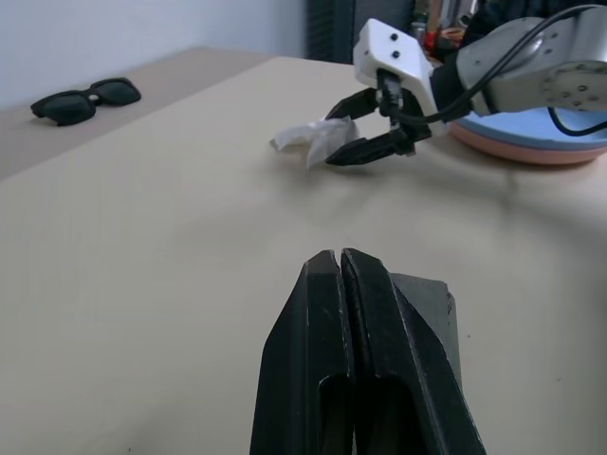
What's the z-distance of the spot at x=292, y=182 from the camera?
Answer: About 35.2 cm.
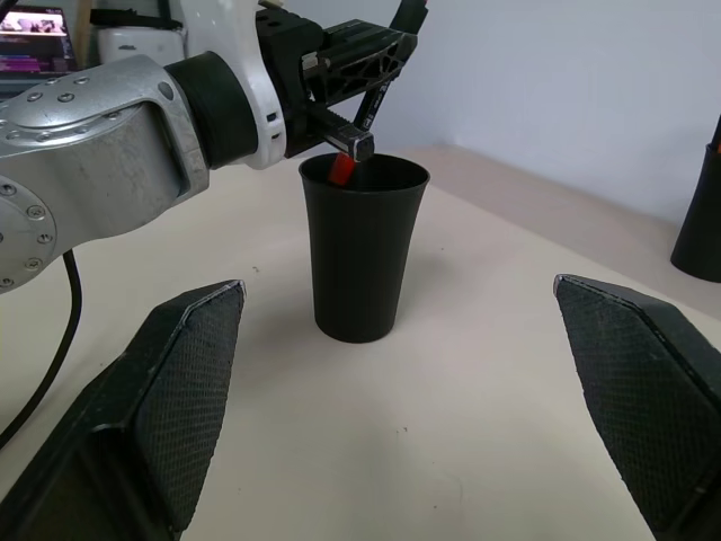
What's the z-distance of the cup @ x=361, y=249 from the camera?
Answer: About 25.6 cm.
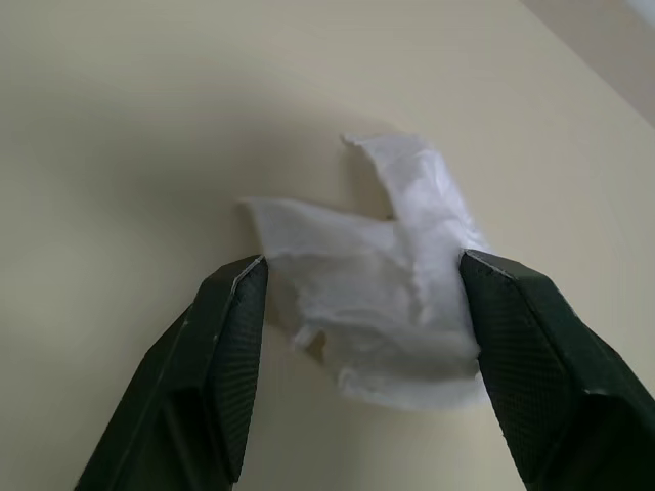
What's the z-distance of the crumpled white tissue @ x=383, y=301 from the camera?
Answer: About 8.8 cm.
